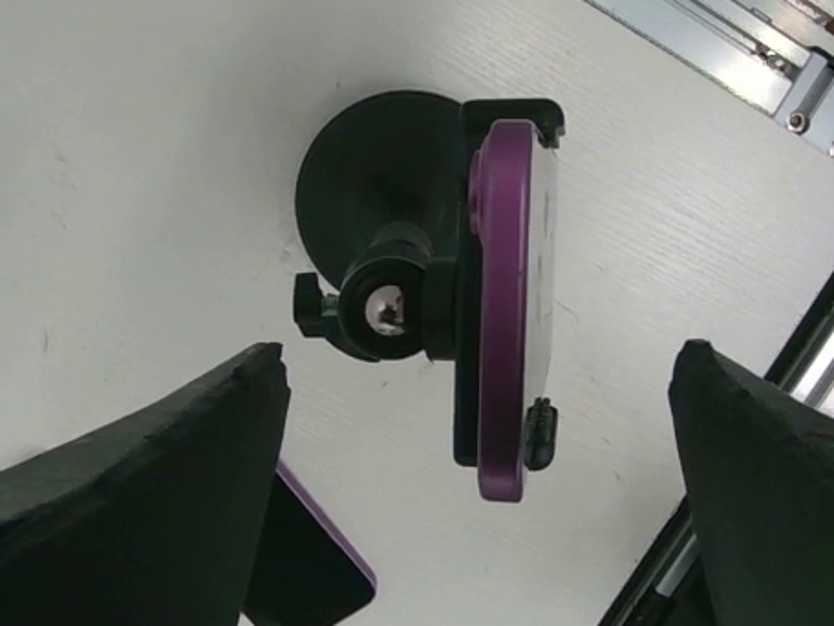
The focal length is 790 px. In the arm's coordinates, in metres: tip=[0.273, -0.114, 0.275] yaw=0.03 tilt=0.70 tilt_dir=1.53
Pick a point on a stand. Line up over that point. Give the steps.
Stand: at (374, 191)
Going straight down, the gripper lands at: (478, 355)
Offset right in the image ≈ -0.040 m
Offset up in the image ≈ 0.007 m
Image right, in the arm's axes = (cos(yaw), sin(yaw)) = (cos(0.03), sin(0.03)) = (1.000, 0.030)
Image up, in the arm's axes = (-sin(yaw), cos(yaw)) = (-0.030, 1.000)
Move = offset right × image right + offset up × image up = -0.040 × (1.000, 0.030) + 0.007 × (-0.030, 1.000) = (-0.040, 0.006) m
Goal = tip + move = (0.273, -0.114) + (-0.040, 0.006) = (0.233, -0.108) m
Distance to move = √((-0.040)² + 0.006²) = 0.040 m
Lined up to begin with (within 0.02 m)? 0.040 ≥ 0.02, so no
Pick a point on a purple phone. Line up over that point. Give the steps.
Purple phone: at (509, 312)
Going straight down, the gripper lands at: (478, 355)
Offset right in the image ≈ 0.005 m
Offset up in the image ≈ 0.010 m
Image right, in the arm's axes = (cos(yaw), sin(yaw)) = (cos(0.03), sin(0.03)) = (1.000, 0.030)
Image up, in the arm's axes = (-sin(yaw), cos(yaw)) = (-0.030, 1.000)
Move = offset right × image right + offset up × image up = 0.005 × (1.000, 0.030) + 0.010 × (-0.030, 1.000) = (0.005, 0.010) m
Goal = tip + move = (0.273, -0.114) + (0.005, 0.010) = (0.278, -0.104) m
Distance to move = √(0.005² + 0.010²) = 0.011 m
Lined up to begin with (within 0.02 m)? 0.011 < 0.02, so yes
